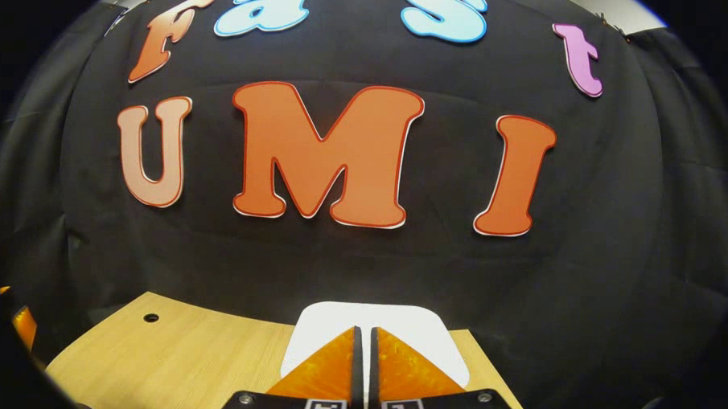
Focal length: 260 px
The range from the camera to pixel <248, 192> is 472mm.
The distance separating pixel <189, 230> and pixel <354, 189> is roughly 415mm.
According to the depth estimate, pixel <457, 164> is 455mm from the camera.
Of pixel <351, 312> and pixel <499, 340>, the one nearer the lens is pixel <351, 312>.
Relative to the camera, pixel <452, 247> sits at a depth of 514mm.
